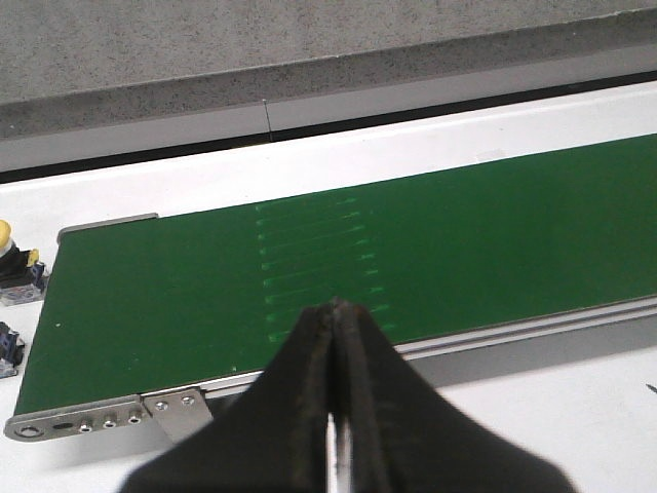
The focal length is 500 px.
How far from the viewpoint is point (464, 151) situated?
538mm

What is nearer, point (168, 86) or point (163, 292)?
point (163, 292)

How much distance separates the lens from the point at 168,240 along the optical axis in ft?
1.27

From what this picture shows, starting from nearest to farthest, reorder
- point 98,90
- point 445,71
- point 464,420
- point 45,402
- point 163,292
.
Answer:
point 464,420, point 45,402, point 163,292, point 98,90, point 445,71

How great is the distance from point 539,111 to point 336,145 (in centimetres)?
23.5

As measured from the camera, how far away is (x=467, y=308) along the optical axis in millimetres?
327

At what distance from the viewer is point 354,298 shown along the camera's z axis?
338 millimetres

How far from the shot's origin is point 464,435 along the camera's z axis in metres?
0.07

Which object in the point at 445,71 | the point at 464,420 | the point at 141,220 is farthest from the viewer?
the point at 445,71

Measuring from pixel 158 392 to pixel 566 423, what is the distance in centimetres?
26.4

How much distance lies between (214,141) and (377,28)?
0.22m

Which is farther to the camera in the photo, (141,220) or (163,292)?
(141,220)

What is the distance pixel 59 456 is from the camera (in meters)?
0.35

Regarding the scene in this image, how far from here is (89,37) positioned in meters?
0.57

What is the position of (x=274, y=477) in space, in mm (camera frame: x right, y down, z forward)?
(-6, 29, 58)

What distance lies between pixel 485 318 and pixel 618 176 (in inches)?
7.09

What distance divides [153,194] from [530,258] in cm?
37.1

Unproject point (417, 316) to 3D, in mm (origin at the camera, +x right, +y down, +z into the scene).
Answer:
(57, 60, 325)

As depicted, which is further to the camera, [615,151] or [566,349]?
[615,151]

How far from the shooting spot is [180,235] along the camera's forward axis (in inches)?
15.36

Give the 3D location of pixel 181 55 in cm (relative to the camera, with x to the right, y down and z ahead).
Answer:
(-15.5, -17.5, 52.8)

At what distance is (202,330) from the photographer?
330 mm

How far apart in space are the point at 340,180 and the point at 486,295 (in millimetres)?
232
